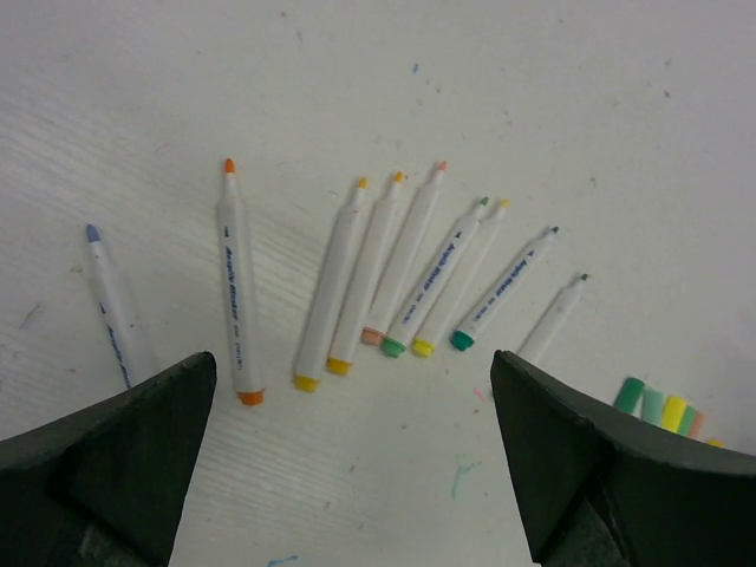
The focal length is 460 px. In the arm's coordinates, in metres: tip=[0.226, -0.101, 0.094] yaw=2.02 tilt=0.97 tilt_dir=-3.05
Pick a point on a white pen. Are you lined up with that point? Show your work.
White pen: at (126, 336)
Where the gripper would land if it went straight down: (285, 343)
Gap right in the picture ≈ -0.069 m
Gap up in the picture ≈ 0.005 m
Picture right, in the arm's axes = (cos(yaw), sin(yaw)) = (cos(2.02), sin(2.02)) = (-0.434, 0.901)
Picture up, in the arm's axes = (-sin(yaw), cos(yaw)) = (-0.901, -0.434)
Move = gap right · picture right + gap up · picture up = -0.069 · (-0.434, 0.901) + 0.005 · (-0.901, -0.434) = (0.025, -0.064) m
Goal = tip + move = (0.226, -0.101) + (0.025, -0.064) = (0.251, -0.165) m
Length of the move = √(0.025² + (-0.064)²) = 0.069 m
Lined up (within 0.02 m)? 0.069 ≥ 0.02, so no
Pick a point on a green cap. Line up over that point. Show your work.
Green cap: at (392, 347)
Where the gripper would land if it went straight down: (285, 343)
Gap right in the picture ≈ 0.056 m
Gap up in the picture ≈ -0.004 m
Picture right, in the arm's axes = (cos(yaw), sin(yaw)) = (cos(2.02), sin(2.02)) = (-0.434, 0.901)
Picture up, in the arm's axes = (-sin(yaw), cos(yaw)) = (-0.901, -0.434)
Move = gap right · picture right + gap up · picture up = 0.056 · (-0.434, 0.901) + (-0.004) · (-0.901, -0.434) = (-0.021, 0.052) m
Goal = tip + move = (0.226, -0.101) + (-0.021, 0.052) = (0.205, -0.049) m
Length of the move = √((-0.021)² + 0.052²) = 0.056 m
Lined up already (within 0.02 m)? 0.056 ≥ 0.02, so no
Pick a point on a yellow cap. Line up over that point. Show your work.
Yellow cap: at (421, 347)
Where the gripper would land if it went straight down: (285, 343)
Gap right in the picture ≈ 0.073 m
Gap up in the picture ≈ -0.004 m
Picture right, in the arm's axes = (cos(yaw), sin(yaw)) = (cos(2.02), sin(2.02)) = (-0.434, 0.901)
Picture up, in the arm's axes = (-sin(yaw), cos(yaw)) = (-0.901, -0.434)
Move = gap right · picture right + gap up · picture up = 0.073 · (-0.434, 0.901) + (-0.004) · (-0.901, -0.434) = (-0.028, 0.068) m
Goal = tip + move = (0.226, -0.101) + (-0.028, 0.068) = (0.198, -0.033) m
Length of the move = √((-0.028)² + 0.068²) = 0.074 m
Lined up already (within 0.02 m)? 0.074 ≥ 0.02, so no
